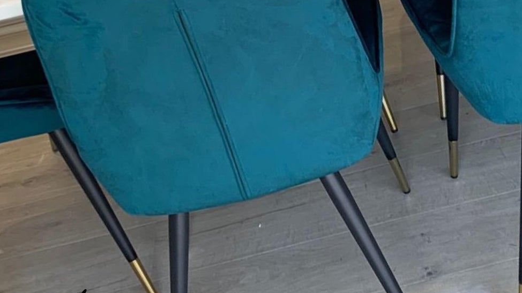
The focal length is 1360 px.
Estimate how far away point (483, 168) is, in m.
2.518
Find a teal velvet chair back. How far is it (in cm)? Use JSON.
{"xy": [208, 67], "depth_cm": 185.8}
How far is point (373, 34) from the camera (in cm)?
217.8
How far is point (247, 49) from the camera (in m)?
1.858
